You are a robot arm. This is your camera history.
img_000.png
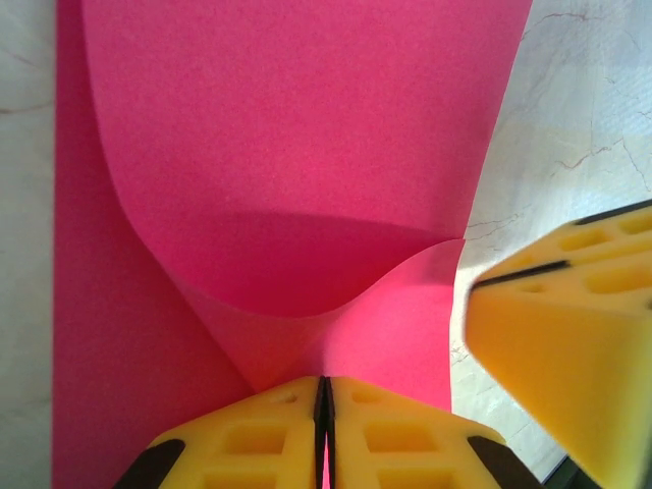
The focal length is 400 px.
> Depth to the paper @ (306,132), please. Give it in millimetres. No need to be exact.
69 millimeters.
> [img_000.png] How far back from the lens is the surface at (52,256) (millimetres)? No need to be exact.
51 millimeters.
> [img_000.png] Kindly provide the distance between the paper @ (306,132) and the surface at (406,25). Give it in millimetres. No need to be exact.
30 millimeters.
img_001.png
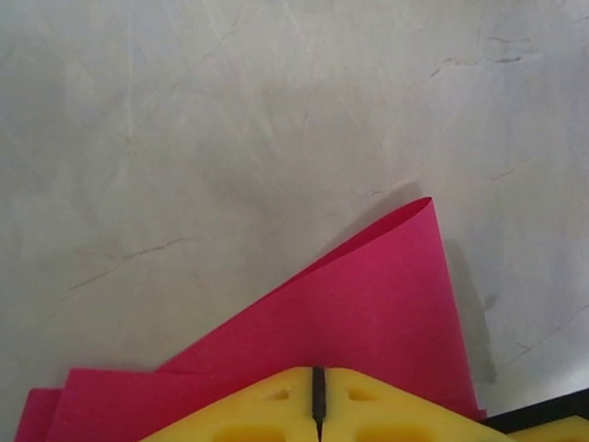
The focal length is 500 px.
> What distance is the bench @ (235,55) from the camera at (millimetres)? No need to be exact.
76 millimeters.
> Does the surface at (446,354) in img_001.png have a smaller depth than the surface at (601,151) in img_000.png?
Yes.
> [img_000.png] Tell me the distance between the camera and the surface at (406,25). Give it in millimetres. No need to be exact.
76 millimeters.
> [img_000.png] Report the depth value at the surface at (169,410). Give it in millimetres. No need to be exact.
69 millimeters.
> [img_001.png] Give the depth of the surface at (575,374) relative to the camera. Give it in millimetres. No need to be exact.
159 millimeters.
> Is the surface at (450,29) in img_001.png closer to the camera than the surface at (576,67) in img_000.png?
Yes.
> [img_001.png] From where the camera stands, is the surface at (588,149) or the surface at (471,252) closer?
The surface at (471,252).
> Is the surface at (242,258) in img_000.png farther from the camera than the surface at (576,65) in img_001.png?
No.
